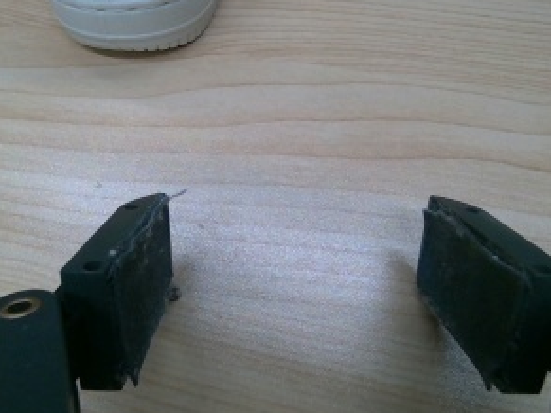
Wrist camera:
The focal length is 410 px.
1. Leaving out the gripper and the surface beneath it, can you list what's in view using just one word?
Sneaker
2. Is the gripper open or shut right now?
Open, holding nothing
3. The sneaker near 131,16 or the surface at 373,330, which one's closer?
The surface at 373,330
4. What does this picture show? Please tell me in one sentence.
Two dark gripper fingers reach over a light wood-grain surface, with the edge of a white sneaker-like object at the top left.
